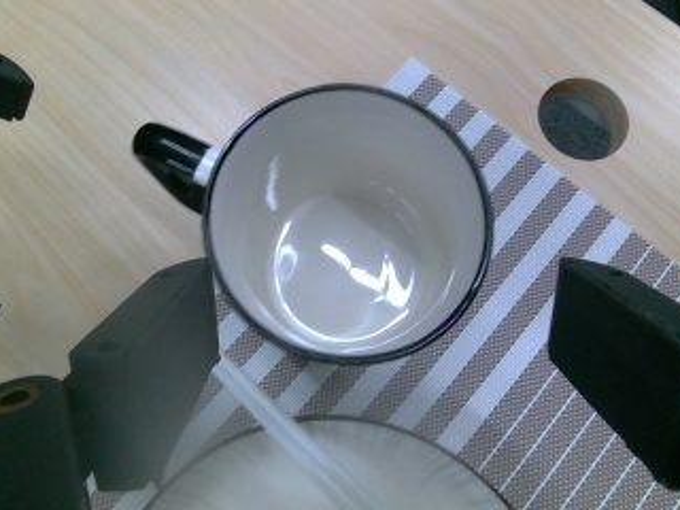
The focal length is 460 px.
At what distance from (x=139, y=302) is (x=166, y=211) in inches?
6.92

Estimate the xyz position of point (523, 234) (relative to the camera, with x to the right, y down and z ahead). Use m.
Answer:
(0.094, -0.010, 0.235)

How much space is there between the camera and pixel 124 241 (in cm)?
23.7

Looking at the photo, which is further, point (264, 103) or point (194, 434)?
point (264, 103)

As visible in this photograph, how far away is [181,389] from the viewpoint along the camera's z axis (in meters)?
0.079

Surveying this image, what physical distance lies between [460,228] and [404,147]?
3.5 centimetres

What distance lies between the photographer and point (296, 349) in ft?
0.424

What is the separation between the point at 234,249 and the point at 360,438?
9.8 cm

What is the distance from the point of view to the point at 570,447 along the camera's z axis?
21.3 cm

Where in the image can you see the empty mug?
(351, 224)

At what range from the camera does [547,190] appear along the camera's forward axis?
0.240 meters

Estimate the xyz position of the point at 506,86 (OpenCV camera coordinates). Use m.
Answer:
(0.092, -0.094, 0.254)

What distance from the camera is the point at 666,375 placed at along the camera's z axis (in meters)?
0.066

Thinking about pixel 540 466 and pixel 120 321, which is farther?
pixel 540 466

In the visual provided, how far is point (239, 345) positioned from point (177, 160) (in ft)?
0.340

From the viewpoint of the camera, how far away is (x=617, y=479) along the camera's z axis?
210mm

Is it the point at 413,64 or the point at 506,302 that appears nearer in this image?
the point at 506,302

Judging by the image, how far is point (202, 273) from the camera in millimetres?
87
